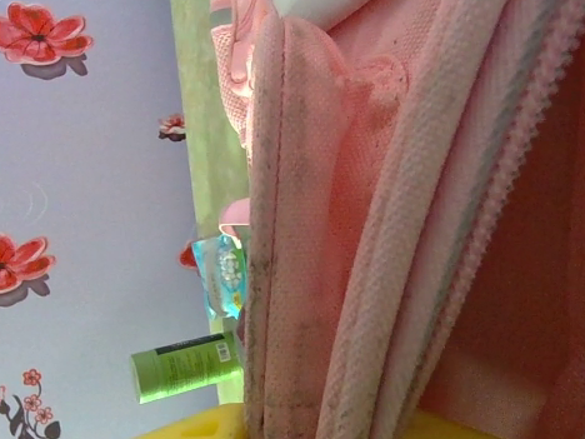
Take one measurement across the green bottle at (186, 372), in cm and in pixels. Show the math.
Actual span ≈ 4.8 cm
Endpoints: (179, 343), (191, 389)
Span in pixels = √((191 − 179)² + (389 − 343)²) = 48 px
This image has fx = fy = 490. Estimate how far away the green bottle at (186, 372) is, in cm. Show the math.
Depth = focal length × actual span / span in pixels = 490 × 4.8 / 48 = 49.0 cm
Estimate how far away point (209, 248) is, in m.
0.519
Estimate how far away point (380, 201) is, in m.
0.064
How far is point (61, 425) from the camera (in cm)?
60.6
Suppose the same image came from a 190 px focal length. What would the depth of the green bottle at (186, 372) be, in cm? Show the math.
Depth = focal length × actual span / span in pixels = 190 × 4.8 / 48 = 19.0 cm
